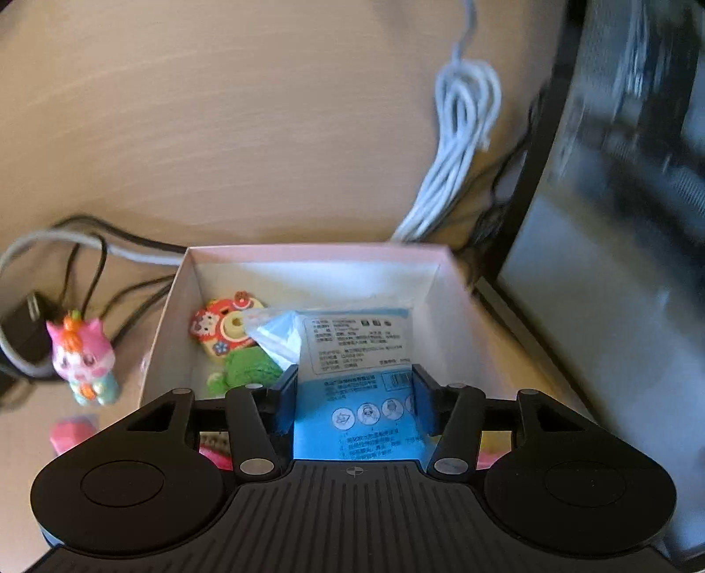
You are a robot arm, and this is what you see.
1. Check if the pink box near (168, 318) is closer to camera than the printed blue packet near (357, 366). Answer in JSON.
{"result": false}
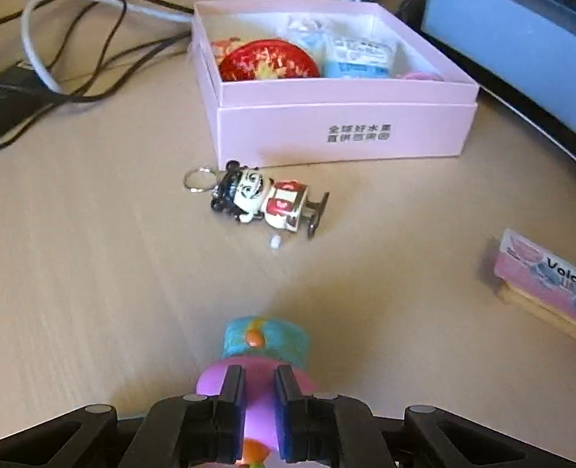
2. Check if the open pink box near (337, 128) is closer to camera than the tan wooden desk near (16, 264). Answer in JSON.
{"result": false}
